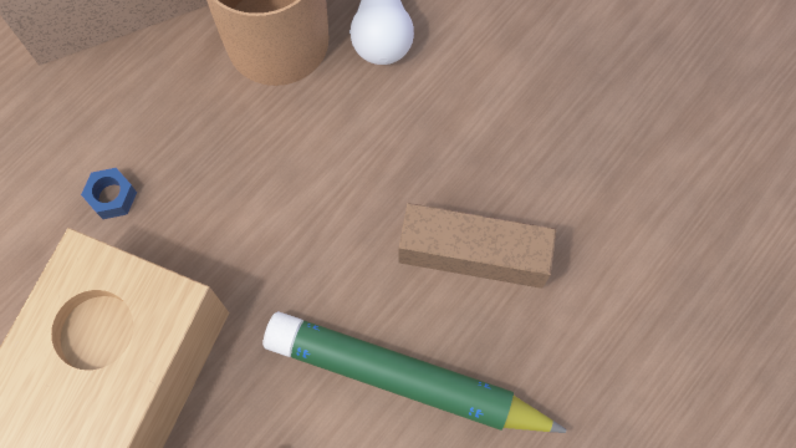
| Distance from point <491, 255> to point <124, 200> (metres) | 0.163 m |
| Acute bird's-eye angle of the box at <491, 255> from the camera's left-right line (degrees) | 10° |
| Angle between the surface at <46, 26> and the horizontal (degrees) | 90° |
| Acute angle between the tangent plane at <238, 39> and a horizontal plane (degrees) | 89° |
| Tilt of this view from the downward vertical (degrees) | 19° |
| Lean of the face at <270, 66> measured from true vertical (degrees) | 2° |
